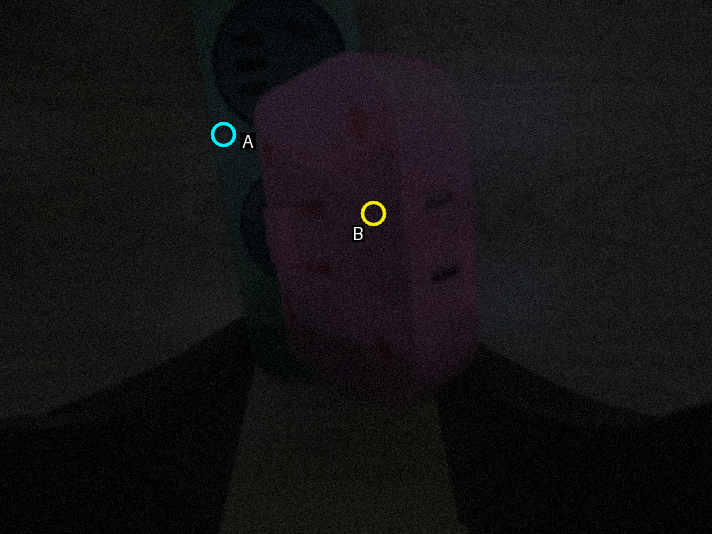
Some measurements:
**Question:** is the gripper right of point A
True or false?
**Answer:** true

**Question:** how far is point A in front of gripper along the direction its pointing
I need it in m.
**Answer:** 0.029 m

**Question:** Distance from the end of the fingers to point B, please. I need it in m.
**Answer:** 0.081 m

